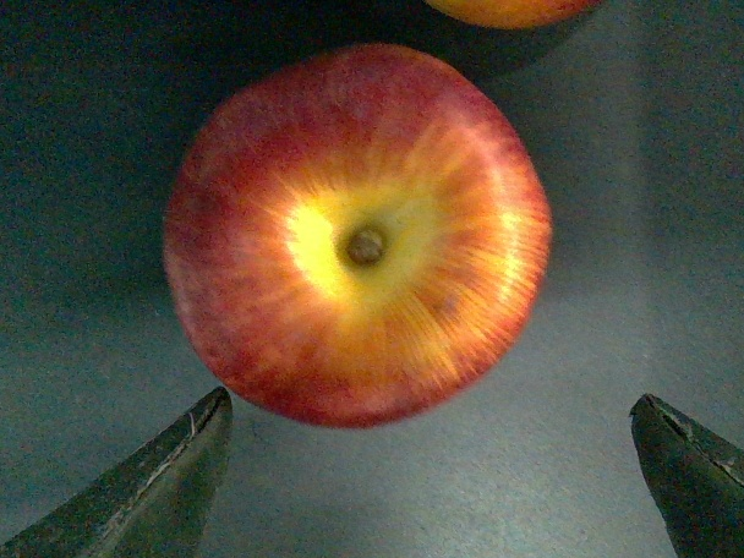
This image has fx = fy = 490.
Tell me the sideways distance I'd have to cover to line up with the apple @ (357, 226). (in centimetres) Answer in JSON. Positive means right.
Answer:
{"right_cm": -1.4}
